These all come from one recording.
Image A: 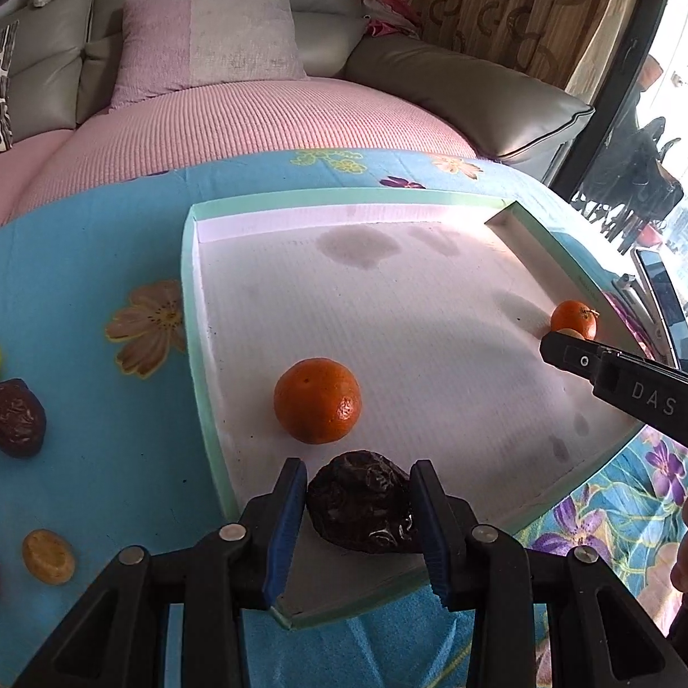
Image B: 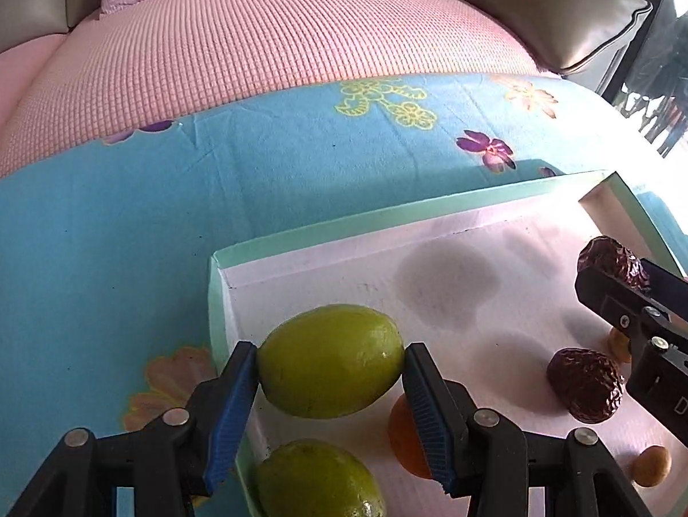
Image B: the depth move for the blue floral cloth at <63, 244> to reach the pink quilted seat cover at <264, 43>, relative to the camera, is farther
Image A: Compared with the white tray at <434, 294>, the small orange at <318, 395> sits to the left in the photo.
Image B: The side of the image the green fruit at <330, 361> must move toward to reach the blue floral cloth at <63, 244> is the left.
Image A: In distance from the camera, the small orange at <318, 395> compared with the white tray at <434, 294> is closer.
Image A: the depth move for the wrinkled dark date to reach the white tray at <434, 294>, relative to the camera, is farther
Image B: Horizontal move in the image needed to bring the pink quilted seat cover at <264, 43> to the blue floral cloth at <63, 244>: left.
